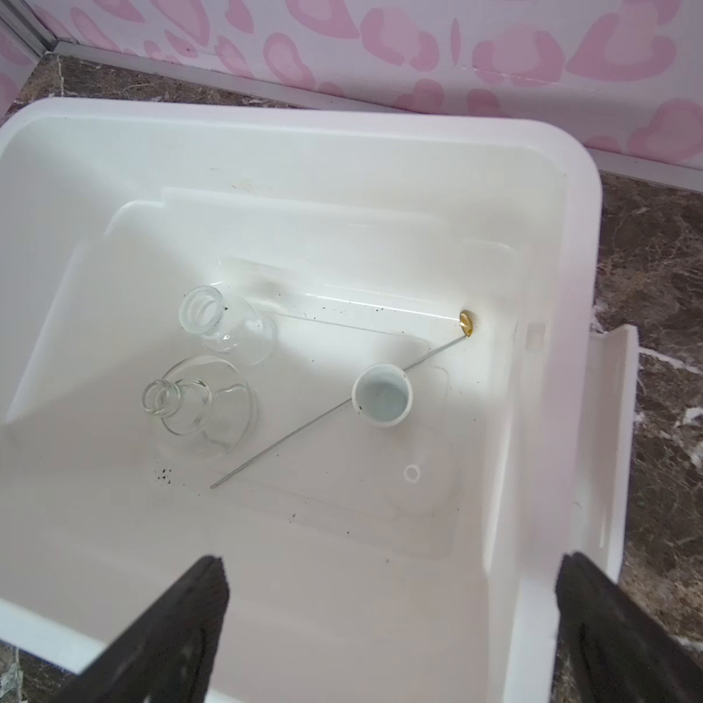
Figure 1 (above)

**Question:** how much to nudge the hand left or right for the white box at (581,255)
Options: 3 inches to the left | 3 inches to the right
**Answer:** 3 inches to the right

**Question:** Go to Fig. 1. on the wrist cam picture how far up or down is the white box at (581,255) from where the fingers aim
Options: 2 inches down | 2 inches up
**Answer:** 2 inches up

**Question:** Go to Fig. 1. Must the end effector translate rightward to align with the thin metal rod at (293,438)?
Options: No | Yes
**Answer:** No

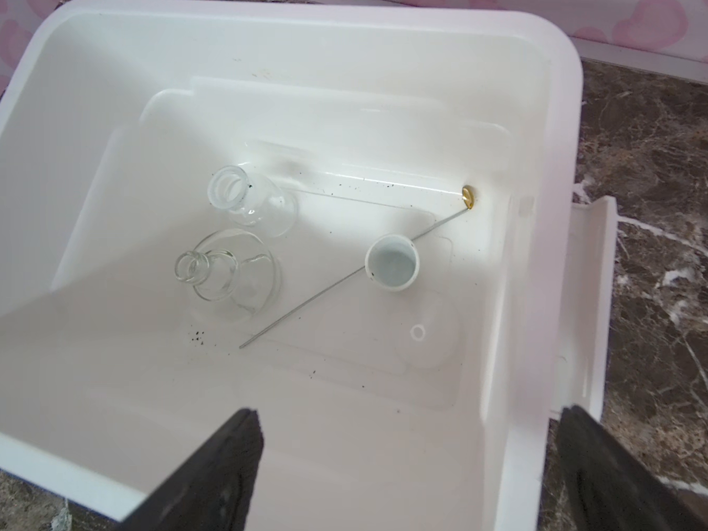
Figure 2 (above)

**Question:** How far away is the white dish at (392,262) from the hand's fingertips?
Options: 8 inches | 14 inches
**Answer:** 8 inches

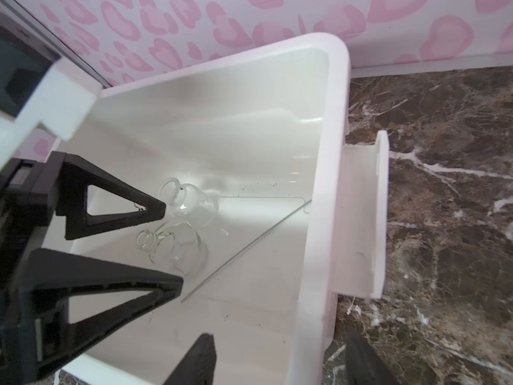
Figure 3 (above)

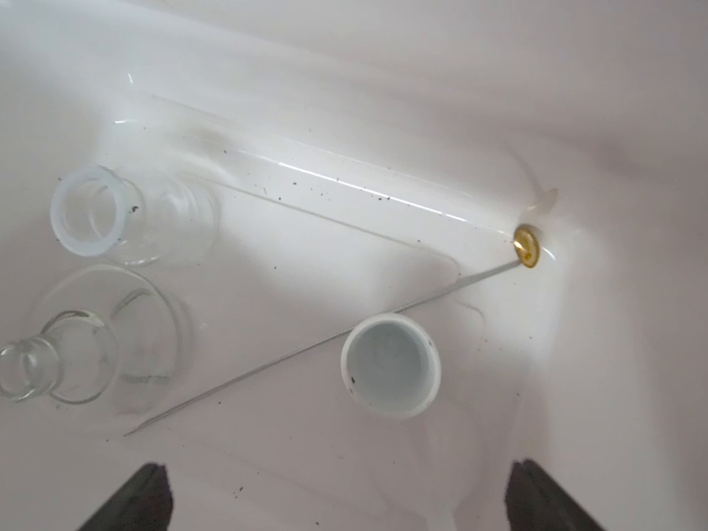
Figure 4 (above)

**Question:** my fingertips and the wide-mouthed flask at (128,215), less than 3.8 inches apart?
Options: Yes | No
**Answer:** No

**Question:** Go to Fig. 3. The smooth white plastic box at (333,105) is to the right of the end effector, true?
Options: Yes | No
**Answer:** Yes

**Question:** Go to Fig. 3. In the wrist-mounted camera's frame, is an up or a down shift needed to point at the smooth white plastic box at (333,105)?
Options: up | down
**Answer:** up

